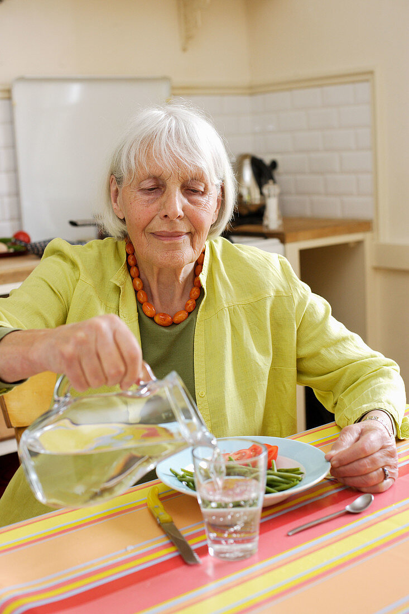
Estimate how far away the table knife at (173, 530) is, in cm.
85.7
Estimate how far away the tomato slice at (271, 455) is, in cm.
98.3
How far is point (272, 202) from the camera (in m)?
2.94
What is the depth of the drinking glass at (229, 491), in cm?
75.4
